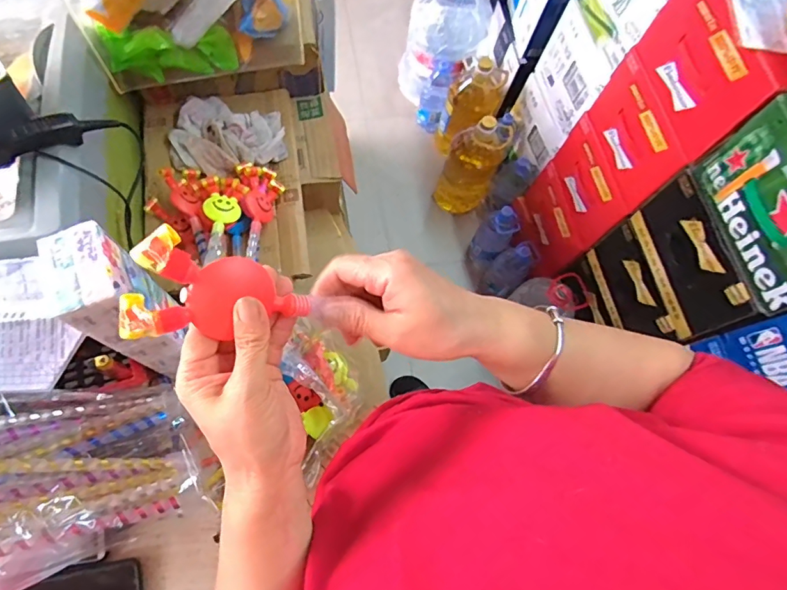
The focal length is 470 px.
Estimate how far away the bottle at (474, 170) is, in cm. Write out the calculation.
Edge pixels: (506, 113), (455, 215)
Real size ~ 34.6 cm
Size in the image = sqrt((506 - 455)**2 + (215 - 113)**2) = 114 px
Distance = focal length * real size / size in the image = 470 * 34.6 / 114 = 142.6 cm
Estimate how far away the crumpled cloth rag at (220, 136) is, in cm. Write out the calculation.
Edge pixels: (170, 130), (287, 156)
Real size ~ 20.7 cm
Size in the image = sqrt((287 - 170)**2 + (156 - 130)**2) = 120 px
Distance = focal length * real size / size in the image = 470 * 20.7 / 120 = 81.1 cm
